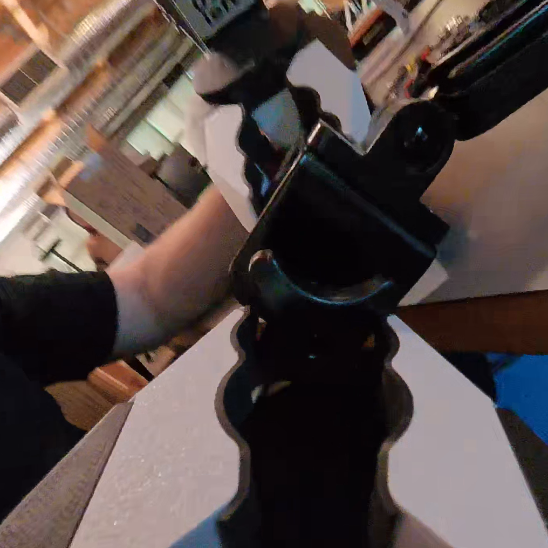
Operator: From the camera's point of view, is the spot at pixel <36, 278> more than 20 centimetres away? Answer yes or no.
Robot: Yes
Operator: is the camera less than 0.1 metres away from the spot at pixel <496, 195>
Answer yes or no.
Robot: No
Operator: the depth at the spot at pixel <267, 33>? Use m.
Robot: 0.276
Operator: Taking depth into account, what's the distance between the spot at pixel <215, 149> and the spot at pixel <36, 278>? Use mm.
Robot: 328
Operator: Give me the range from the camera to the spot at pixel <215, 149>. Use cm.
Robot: 24.8
